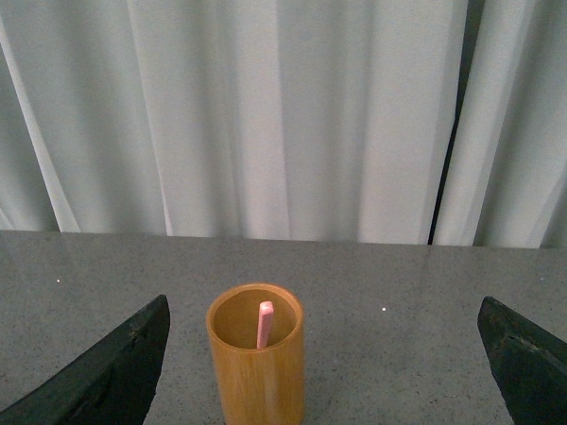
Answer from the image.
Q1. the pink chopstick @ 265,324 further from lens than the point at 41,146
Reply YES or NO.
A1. NO

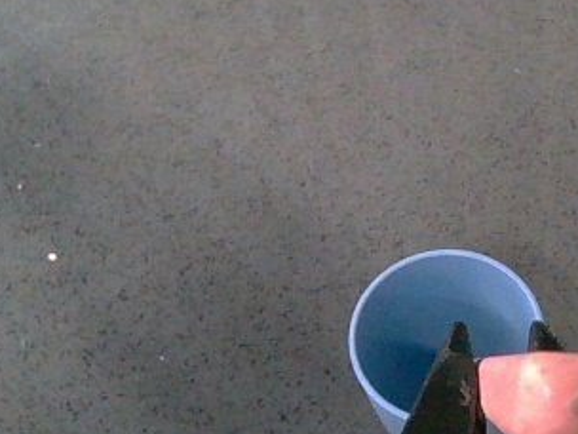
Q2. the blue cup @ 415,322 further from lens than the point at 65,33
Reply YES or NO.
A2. NO

